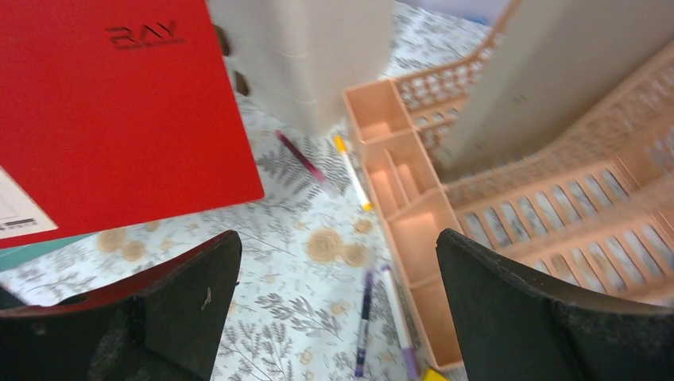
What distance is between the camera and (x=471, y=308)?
11.1 centimetres

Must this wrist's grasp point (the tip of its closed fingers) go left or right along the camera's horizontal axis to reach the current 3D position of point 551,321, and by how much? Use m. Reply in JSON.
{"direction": "right", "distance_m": 0.044}

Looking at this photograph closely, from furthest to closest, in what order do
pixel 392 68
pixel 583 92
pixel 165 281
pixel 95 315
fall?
1. pixel 392 68
2. pixel 583 92
3. pixel 165 281
4. pixel 95 315

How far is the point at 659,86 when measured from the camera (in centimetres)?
30.1

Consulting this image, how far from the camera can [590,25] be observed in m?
0.214

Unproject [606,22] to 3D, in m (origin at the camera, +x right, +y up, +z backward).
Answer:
(0.169, 0.109, -0.216)

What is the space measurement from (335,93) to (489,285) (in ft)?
1.314

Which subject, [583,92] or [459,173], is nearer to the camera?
[583,92]

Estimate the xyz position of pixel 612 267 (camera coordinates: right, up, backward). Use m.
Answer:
(0.314, -0.085, -0.393)

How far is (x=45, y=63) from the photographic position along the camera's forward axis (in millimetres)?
199

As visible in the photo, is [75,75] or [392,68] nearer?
[75,75]

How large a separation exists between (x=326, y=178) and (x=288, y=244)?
0.339ft

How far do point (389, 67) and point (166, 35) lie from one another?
0.413 m

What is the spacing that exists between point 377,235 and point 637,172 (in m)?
0.330

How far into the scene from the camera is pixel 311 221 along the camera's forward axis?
44.9 centimetres

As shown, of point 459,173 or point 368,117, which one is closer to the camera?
point 459,173

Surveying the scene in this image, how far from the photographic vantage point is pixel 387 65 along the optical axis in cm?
55.2

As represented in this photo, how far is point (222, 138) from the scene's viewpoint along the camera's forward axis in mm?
260

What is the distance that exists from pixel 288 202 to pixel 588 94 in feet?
1.132

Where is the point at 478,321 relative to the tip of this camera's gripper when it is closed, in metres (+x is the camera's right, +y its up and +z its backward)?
(0.043, -0.021, 0.044)

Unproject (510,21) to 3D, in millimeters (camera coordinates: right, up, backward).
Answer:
(105, 107, -209)

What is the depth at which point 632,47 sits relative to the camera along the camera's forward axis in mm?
247

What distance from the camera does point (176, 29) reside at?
0.204m

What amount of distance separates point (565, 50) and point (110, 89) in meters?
0.301

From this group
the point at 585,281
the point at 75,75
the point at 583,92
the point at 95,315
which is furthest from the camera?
the point at 585,281

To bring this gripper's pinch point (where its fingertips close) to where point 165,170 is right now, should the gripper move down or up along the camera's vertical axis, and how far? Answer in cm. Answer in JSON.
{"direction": "up", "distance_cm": 3.7}

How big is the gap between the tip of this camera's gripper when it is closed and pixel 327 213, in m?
0.304
